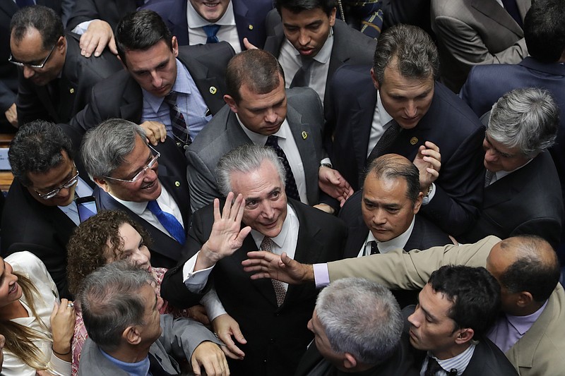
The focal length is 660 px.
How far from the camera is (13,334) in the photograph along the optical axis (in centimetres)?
318

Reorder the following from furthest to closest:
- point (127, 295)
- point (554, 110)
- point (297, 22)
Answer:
point (297, 22), point (554, 110), point (127, 295)

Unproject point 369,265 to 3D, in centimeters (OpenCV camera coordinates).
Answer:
(44, 39, 330)

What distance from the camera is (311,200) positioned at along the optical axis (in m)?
4.11

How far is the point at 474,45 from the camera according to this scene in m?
4.47

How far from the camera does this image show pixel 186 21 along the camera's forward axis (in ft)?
15.8

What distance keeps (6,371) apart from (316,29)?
2.65 m

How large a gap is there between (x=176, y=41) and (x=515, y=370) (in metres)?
2.94

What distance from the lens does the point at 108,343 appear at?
9.29 feet

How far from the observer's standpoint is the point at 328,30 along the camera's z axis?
4242 millimetres

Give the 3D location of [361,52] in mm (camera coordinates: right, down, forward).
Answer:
(524, -902, 4375)

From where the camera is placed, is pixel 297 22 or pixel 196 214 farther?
pixel 297 22

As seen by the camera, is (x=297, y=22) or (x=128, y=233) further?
(x=297, y=22)

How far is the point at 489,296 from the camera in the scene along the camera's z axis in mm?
2779

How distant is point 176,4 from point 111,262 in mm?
2344

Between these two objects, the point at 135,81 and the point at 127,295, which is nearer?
the point at 127,295

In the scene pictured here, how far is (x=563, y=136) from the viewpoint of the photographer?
3.86 m

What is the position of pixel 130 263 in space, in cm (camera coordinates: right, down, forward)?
(-73, 36, 314)

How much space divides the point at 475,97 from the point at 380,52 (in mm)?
770

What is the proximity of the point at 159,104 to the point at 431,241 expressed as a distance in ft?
6.49

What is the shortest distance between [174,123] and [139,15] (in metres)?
0.72

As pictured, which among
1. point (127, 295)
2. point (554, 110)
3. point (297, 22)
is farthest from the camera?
point (297, 22)

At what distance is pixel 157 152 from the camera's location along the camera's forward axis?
12.9 ft
